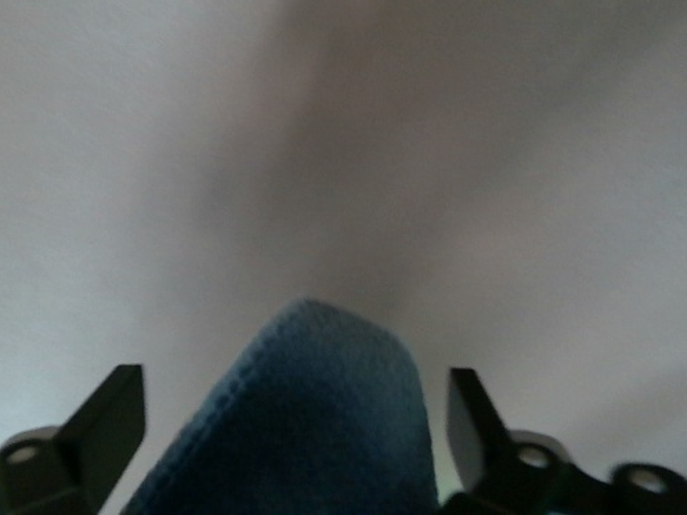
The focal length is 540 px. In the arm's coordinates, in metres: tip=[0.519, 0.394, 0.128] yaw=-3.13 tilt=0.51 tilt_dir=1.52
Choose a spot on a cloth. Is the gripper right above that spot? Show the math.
Cloth: at (313, 428)
Going straight down, the gripper lands at: (301, 379)
Gap right in the image ≈ 0.004 m
Gap up in the image ≈ 0.000 m
Image right, in the arm's axes = (cos(yaw), sin(yaw)) = (cos(-3.13), sin(-3.13)) = (-1.000, -0.012)
Image up, in the arm's axes = (-sin(yaw), cos(yaw)) = (0.012, -1.000)
Move = gap right · image right + gap up · image up = 0.004 · (-1.000, -0.012) + 0.000 · (0.012, -1.000) = (-0.004, 0.000) m
New position = tip + move = (0.519, 0.394) + (-0.004, 0.000) = (0.515, 0.394) m
Distance to move = √((-0.004)² + 0.000²) = 0.004 m
Lined up (within 0.02 m)? 0.004 < 0.02, so yes
